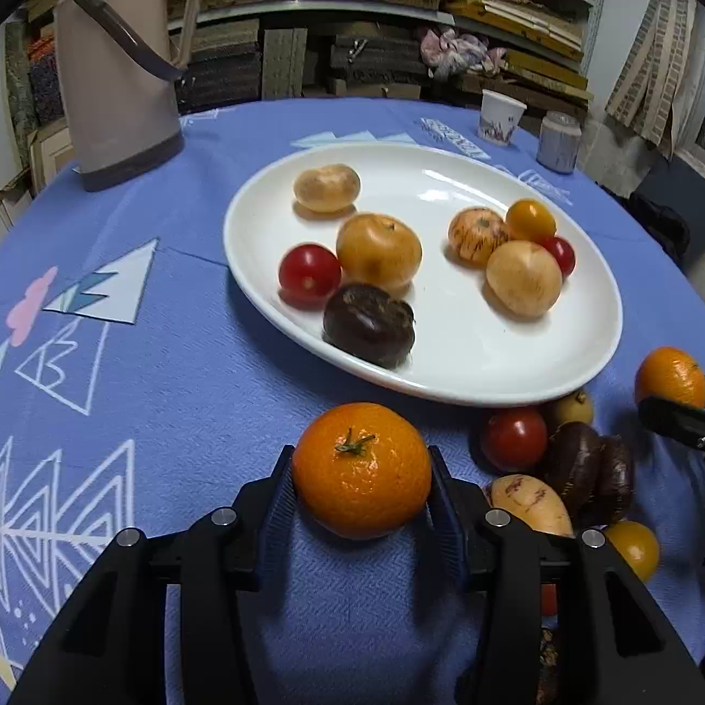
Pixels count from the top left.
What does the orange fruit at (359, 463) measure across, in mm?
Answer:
41 millimeters
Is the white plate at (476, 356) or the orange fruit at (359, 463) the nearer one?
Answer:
The orange fruit
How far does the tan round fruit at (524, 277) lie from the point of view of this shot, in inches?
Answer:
6.2 inches
